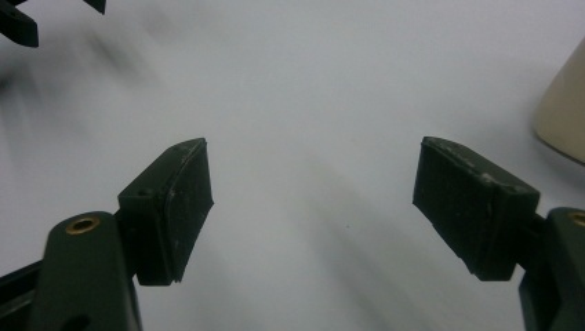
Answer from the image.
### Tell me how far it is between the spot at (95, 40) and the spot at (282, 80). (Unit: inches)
About 9.5 inches

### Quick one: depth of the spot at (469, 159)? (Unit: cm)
About 8.3 centimeters

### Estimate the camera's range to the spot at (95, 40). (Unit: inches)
About 13.1 inches

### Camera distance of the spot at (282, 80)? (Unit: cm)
About 24.1 centimeters

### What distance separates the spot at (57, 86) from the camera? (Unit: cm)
About 29.6 centimeters

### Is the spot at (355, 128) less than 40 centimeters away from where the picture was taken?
Yep

